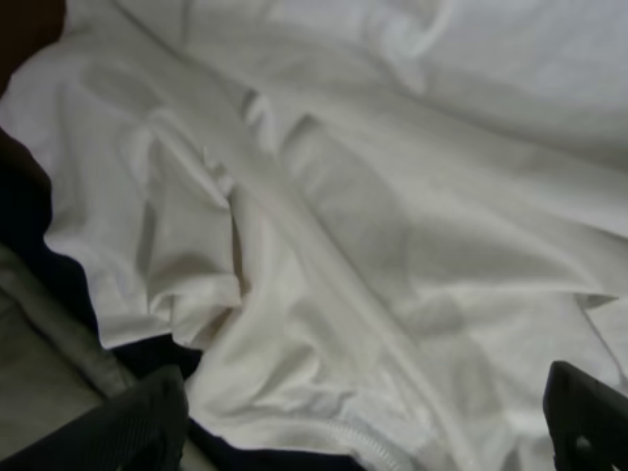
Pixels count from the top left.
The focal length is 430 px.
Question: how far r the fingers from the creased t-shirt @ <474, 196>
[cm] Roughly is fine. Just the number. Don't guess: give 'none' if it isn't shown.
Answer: 15

